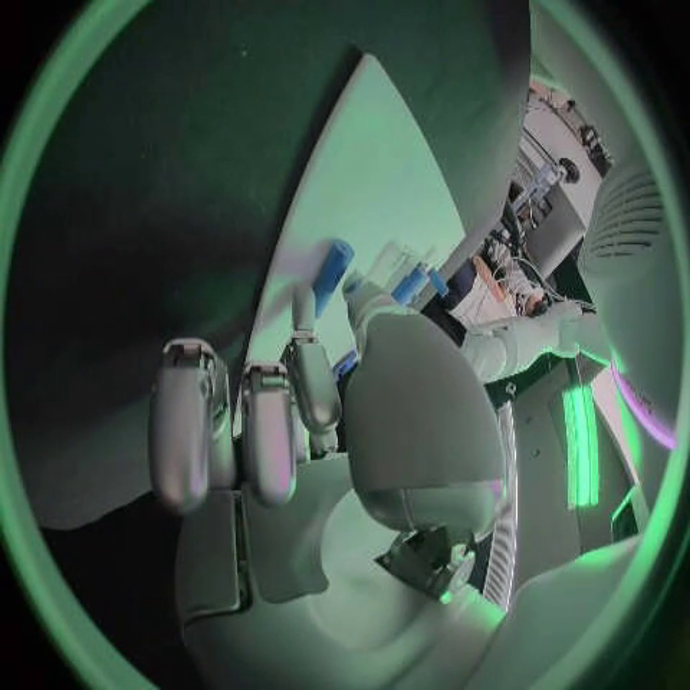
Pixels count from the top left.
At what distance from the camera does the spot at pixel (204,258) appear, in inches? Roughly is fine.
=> 3
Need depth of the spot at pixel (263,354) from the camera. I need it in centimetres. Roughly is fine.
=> 16
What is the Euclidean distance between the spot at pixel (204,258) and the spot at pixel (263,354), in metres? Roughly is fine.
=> 0.10
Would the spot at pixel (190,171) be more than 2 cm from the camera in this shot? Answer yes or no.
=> Yes.
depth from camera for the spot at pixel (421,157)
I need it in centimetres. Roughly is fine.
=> 10
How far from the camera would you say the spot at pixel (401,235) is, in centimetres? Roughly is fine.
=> 17
